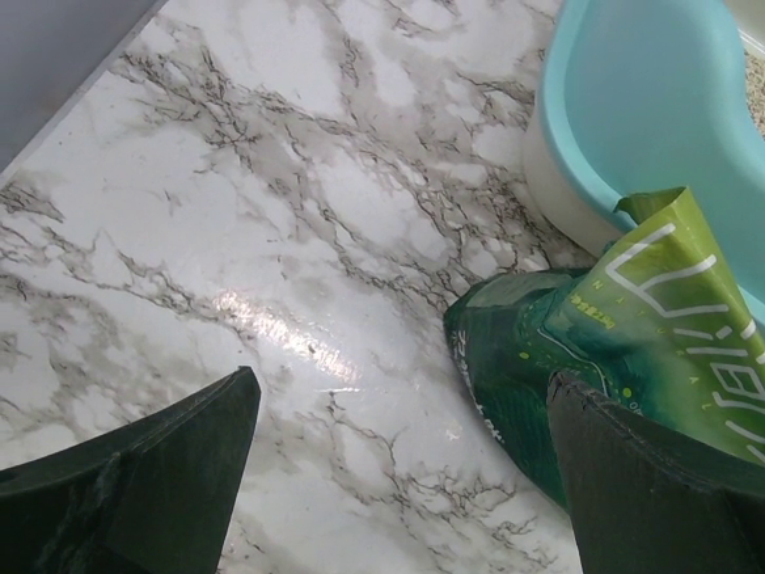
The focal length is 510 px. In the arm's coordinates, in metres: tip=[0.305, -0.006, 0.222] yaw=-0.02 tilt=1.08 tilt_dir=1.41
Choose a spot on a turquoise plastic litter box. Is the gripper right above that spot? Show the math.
Turquoise plastic litter box: pixel (642, 110)
Where the gripper would land: (338, 405)
Error right in the image ≈ 0.141 m
Error up in the image ≈ 0.149 m
Image right, in the arm's axes = (cos(yaw), sin(yaw)) = (cos(-0.02), sin(-0.02)) = (1.000, -0.020)
Image up, in the arm's axes = (-sin(yaw), cos(yaw)) = (0.020, 1.000)
Move = error right × image right + error up × image up = 0.141 × (1.000, -0.020) + 0.149 × (0.020, 1.000) = (0.144, 0.146) m
Target = tip + move = (0.305, -0.006) + (0.144, 0.146) = (0.449, 0.140) m
Length of the move = √(0.144² + 0.146²) = 0.205 m
Lined up (within 0.02 m)? 0.205 ≥ 0.02, so no
